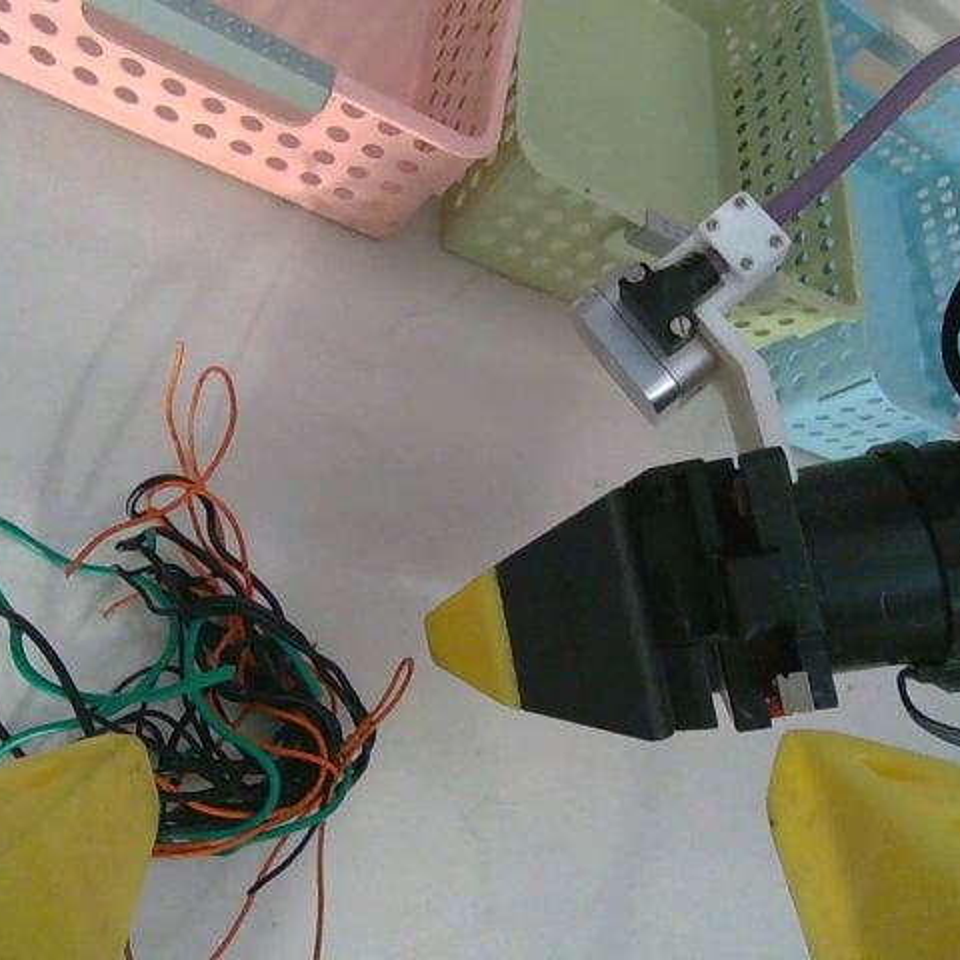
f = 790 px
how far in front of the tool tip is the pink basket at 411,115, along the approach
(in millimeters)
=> Something like 235mm.
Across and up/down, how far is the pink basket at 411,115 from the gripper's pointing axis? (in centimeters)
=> It's 1.7cm to the left and 6.8cm up.
